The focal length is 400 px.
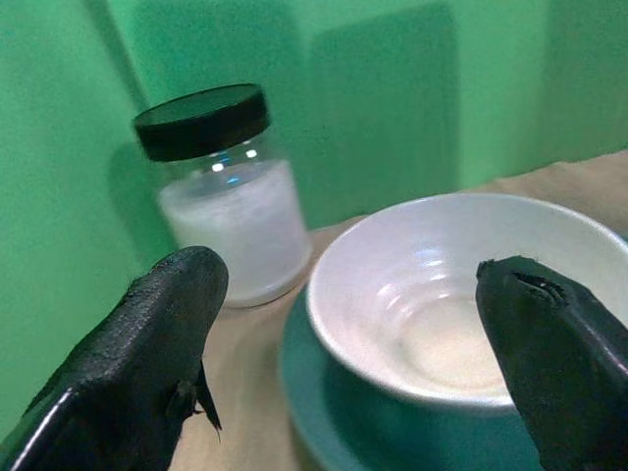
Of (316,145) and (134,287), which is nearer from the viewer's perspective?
(134,287)

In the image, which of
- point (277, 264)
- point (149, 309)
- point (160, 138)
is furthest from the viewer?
point (277, 264)

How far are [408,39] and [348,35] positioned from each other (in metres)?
0.054

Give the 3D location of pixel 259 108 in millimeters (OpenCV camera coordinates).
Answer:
(-40, -88, 278)

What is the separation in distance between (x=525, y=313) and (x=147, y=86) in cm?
33.7

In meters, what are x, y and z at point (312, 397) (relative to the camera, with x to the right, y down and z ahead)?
(-0.003, 0.089, 0.218)

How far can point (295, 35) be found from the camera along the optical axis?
33.9 centimetres

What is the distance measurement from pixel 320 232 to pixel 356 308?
0.183m

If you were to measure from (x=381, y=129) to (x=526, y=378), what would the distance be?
0.336 metres

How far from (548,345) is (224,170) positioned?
25.2 cm

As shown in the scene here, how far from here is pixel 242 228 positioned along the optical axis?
0.307 meters

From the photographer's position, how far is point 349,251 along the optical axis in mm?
265

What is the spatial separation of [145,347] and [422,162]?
1.256ft

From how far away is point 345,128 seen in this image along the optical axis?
0.382m

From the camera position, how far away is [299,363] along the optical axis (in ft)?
0.773

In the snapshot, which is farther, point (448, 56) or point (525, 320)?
point (448, 56)

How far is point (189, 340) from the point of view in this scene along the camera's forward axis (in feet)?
0.255

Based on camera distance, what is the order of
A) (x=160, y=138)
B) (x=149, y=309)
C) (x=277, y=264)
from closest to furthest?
(x=149, y=309)
(x=160, y=138)
(x=277, y=264)

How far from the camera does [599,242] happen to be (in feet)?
0.687

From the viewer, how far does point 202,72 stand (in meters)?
0.345

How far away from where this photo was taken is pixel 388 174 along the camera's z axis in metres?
0.410

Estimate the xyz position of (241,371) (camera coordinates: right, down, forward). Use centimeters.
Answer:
(-5.2, 9.4, 27.3)
